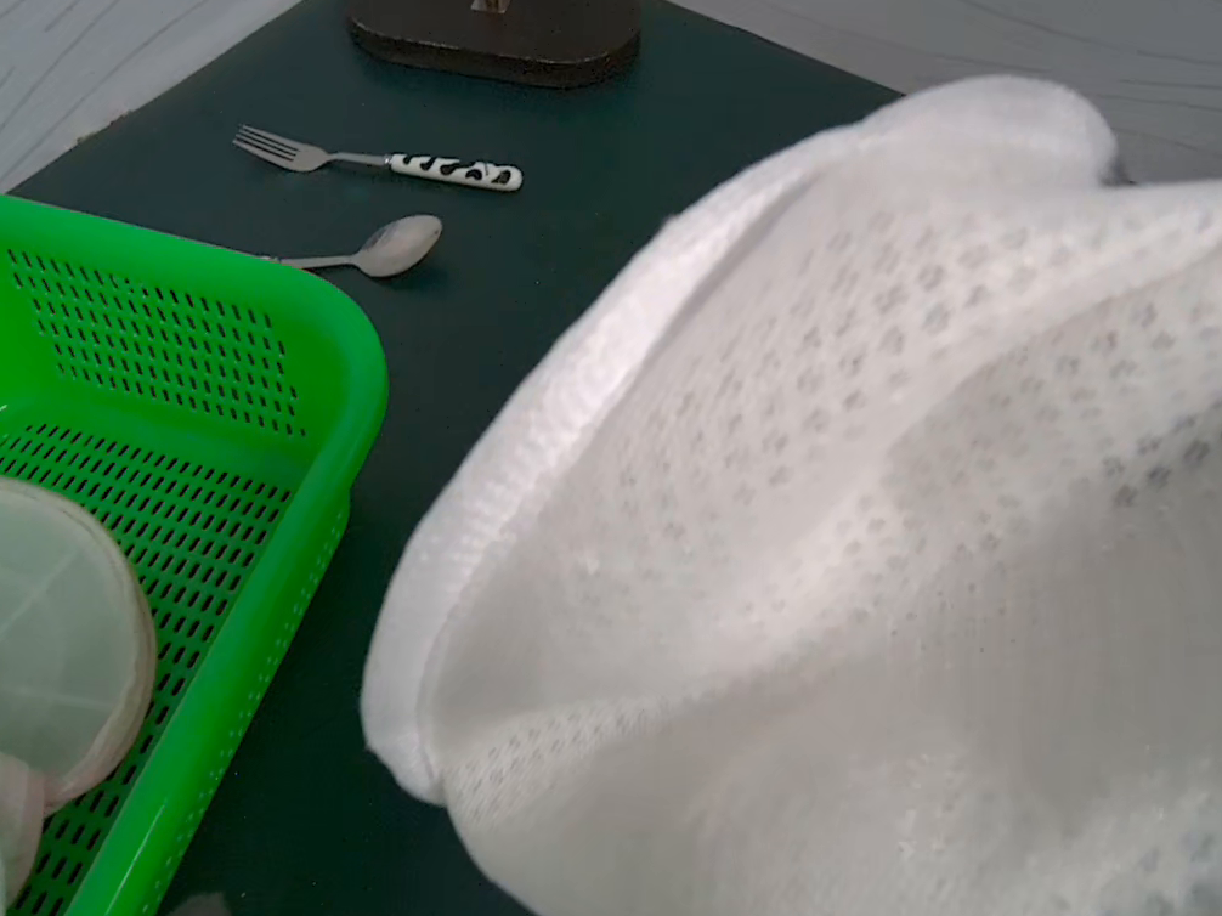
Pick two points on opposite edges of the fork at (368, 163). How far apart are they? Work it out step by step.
Physical size ≈ 18.5 cm
Opposite edges: (235, 143), (519, 186)
Size in pixels = √((519 - 235)² + (186 - 143)²) = 287 px
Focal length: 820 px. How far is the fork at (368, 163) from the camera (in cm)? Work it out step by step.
Distance = focal length × physical size / size in pixels = 820 × 18.5 / 287 = 52.9 cm
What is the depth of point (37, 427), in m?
0.402
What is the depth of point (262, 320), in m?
0.343
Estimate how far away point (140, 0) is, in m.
0.542
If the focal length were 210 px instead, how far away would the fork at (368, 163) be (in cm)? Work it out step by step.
Distance = focal length × physical size / size in pixels = 210 × 18.5 / 287 = 13.5 cm
